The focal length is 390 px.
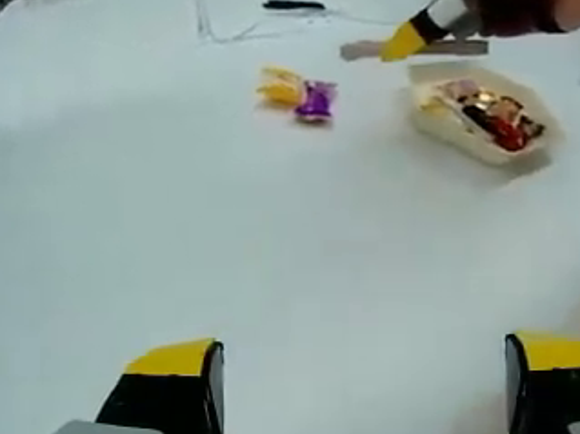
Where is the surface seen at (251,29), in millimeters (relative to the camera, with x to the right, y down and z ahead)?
(-77, -326, 627)

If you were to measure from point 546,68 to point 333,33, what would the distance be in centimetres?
46.9

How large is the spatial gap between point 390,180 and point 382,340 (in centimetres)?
17.1

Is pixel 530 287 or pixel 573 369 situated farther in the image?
pixel 530 287

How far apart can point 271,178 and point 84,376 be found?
239 mm

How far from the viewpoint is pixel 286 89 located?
452 mm

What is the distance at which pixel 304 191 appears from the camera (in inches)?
13.81

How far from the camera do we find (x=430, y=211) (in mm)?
340

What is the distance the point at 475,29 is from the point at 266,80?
0.296m

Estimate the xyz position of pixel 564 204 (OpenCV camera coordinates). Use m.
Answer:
(0.301, -0.005, 0.351)

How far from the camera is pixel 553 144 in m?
0.434

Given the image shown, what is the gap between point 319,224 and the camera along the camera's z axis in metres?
0.325

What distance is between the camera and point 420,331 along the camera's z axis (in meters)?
0.256

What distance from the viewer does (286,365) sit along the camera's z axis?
0.239 m

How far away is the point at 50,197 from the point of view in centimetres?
32.5

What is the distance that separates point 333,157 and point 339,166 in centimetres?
1.4

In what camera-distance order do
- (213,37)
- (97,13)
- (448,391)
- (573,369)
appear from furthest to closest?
(97,13) > (213,37) > (448,391) > (573,369)

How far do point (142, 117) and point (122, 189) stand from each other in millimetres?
123

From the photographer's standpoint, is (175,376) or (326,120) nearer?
(175,376)

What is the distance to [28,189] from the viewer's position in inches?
12.95

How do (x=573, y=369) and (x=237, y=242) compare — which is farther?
(x=237, y=242)

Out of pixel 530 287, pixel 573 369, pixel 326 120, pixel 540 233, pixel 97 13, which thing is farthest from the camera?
pixel 97 13

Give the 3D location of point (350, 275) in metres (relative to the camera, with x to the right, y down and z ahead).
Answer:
(0.045, 0.045, 0.291)
